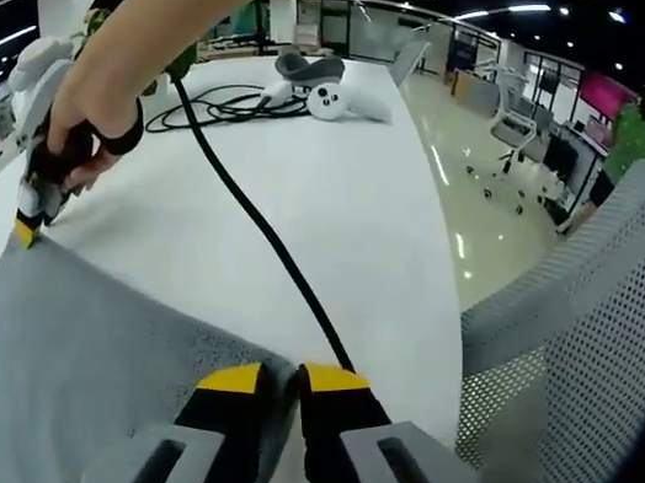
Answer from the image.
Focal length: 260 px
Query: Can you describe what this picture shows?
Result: A gripper with yellow-tipped jaws holds a grey cloth over a white table in an office, while a person's hand works a similar yellow-tipped device at another part of the cloth.
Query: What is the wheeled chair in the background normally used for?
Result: It is normally used for sitting at a desk and rolling around while working.
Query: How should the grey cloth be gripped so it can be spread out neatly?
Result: Pinch it gently by the edges.
Query: The white table @ column 326, row 205 vs the surface at column 475, row 157: is the first one farther from the camera? Yes or no?
Result: no
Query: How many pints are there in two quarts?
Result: There are four pints in two quarts.
